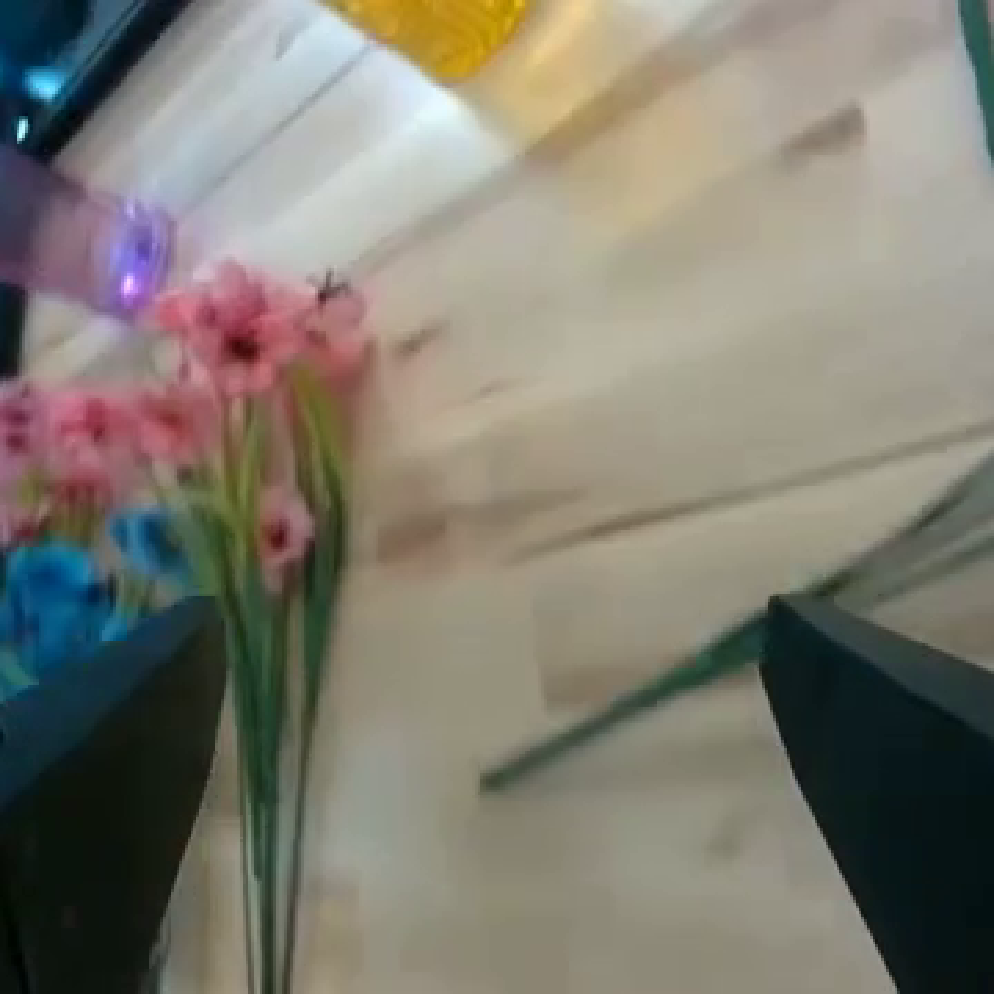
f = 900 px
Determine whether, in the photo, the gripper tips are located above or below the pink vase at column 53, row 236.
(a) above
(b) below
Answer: (b)
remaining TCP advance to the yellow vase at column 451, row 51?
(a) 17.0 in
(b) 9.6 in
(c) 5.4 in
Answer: (b)
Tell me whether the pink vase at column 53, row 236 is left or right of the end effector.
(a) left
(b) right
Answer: (a)
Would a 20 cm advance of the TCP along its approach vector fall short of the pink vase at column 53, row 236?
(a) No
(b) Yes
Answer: (b)
